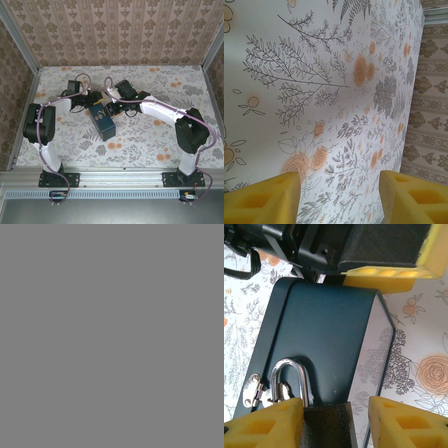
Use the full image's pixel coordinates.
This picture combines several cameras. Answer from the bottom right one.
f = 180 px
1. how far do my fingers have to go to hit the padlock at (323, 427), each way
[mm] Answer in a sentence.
It needs 6 mm to the left, 1 mm down and 12 mm back.
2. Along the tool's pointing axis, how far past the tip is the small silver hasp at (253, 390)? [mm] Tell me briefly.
Around 27 mm forward.
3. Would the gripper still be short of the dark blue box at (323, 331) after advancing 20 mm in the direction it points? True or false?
True.
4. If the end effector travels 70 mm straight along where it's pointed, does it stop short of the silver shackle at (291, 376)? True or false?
False.
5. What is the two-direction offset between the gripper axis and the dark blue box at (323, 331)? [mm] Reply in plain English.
7 mm to the left and 25 mm up in the end effector's frame.
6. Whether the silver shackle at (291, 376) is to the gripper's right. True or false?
False.
